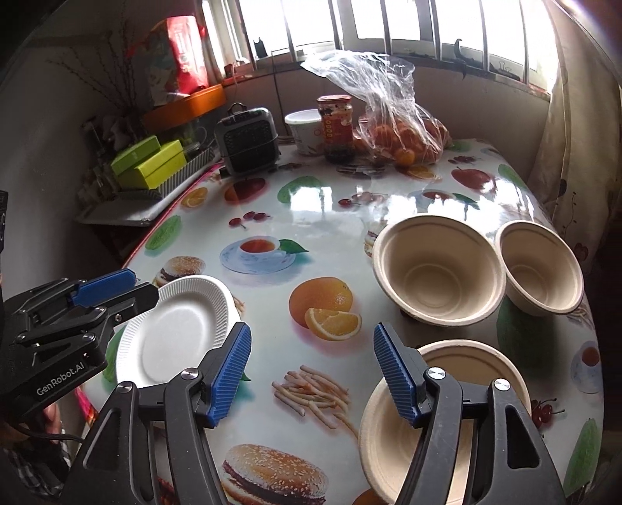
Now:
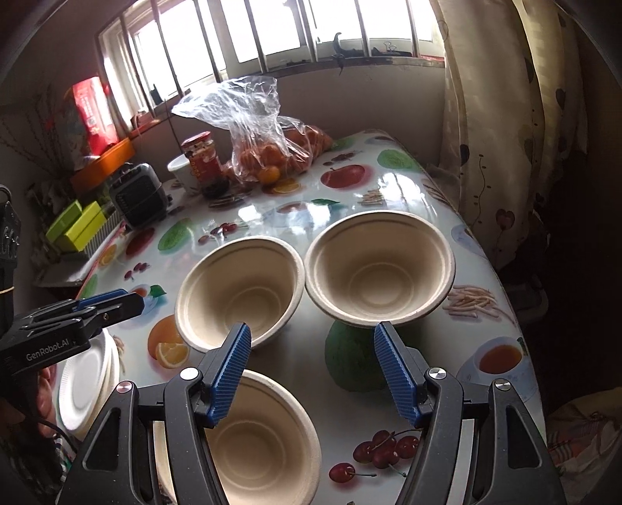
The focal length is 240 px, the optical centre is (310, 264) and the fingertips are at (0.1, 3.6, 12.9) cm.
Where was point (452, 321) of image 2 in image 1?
[568, 322]
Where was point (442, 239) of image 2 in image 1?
[575, 261]
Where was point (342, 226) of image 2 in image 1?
[511, 227]
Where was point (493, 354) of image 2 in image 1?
[587, 353]
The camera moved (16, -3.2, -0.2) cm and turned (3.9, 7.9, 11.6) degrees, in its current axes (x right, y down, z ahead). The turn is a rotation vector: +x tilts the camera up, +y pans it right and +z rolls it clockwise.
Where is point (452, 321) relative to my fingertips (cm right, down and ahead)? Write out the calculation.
In image 1: (568, 322)
Lens distortion: too large to triangulate
Depth by eye ≈ 18.6 cm
Right of the camera ≈ 12.9 cm
Down from the camera ≈ 5.2 cm
Offset = (right, down, depth) - fingertips = (12.9, 5.2, 18.6) - (0.1, 3.6, 12.9) = (12.8, 1.6, 5.7) cm
Is that point where the fingertips would close? no
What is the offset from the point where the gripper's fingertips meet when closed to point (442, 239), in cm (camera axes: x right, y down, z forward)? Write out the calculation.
In image 1: (575, 261)
Lens distortion: too large to triangulate
Depth by eye ≈ 19.0 cm
Right of the camera ≈ 11.7 cm
Down from the camera ≈ -2.2 cm
Offset = (right, down, depth) - fingertips = (11.7, -2.2, 19.0) - (0.1, 3.6, 12.9) = (11.6, -5.8, 6.1) cm
Is that point where the fingertips would close? no
